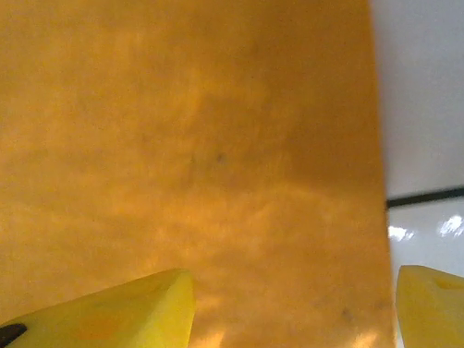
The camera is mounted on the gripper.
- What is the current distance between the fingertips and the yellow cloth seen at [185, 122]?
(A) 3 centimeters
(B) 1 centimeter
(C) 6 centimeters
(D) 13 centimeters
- C
